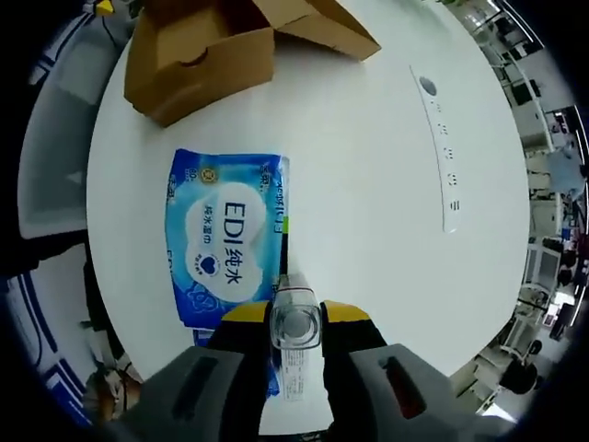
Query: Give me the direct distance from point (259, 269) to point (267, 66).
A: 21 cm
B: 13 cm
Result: A
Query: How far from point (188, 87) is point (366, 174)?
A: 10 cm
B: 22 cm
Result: B
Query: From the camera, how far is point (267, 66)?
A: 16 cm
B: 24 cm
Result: A
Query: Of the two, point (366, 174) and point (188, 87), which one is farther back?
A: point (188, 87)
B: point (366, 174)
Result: B
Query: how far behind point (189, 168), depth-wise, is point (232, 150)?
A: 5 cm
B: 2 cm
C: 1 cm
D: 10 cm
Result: A
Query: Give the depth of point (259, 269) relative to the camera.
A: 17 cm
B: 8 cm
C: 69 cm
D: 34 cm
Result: A
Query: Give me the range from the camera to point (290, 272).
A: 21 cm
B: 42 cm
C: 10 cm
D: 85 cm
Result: A
